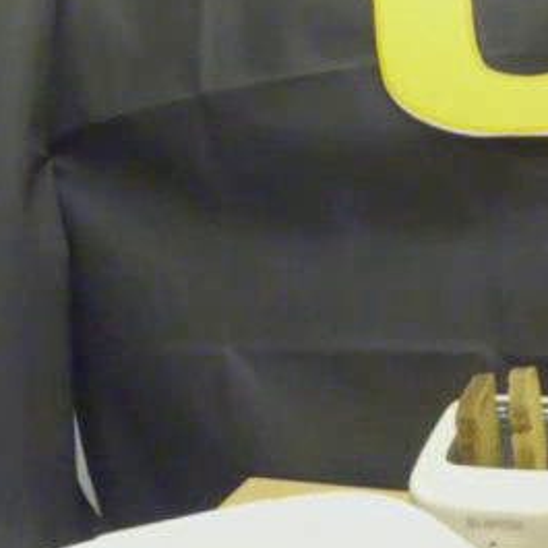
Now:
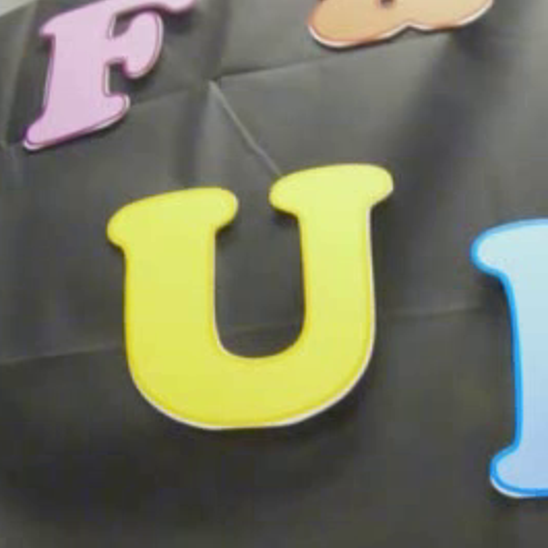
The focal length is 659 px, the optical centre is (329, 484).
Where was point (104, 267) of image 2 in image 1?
[347, 2]
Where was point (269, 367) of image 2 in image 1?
[537, 84]
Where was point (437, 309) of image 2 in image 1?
out of view
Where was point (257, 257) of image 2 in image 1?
out of view
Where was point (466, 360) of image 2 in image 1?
out of view
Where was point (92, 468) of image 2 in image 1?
[349, 183]
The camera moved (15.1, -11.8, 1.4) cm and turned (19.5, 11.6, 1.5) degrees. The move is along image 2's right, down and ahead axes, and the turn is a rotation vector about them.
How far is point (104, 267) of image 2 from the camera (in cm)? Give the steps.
Same point in image 1: (347, 2)
Lens distortion: too large to triangulate
Estimated depth ≈ 74.7 cm
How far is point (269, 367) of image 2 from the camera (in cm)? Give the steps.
Same point in image 1: (537, 84)
Lens distortion: too large to triangulate
Estimated depth ≈ 69.7 cm
